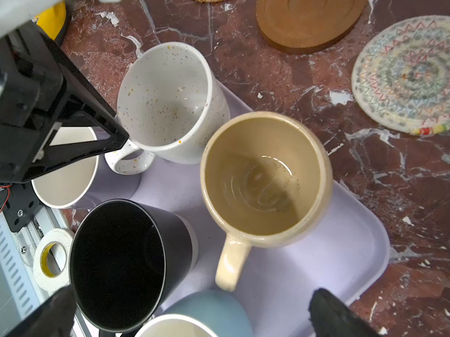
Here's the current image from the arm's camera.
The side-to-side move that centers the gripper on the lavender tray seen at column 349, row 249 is one hundred forty-two millimetres to the right.
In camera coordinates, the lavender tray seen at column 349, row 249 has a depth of two hundred sixteen millimetres.
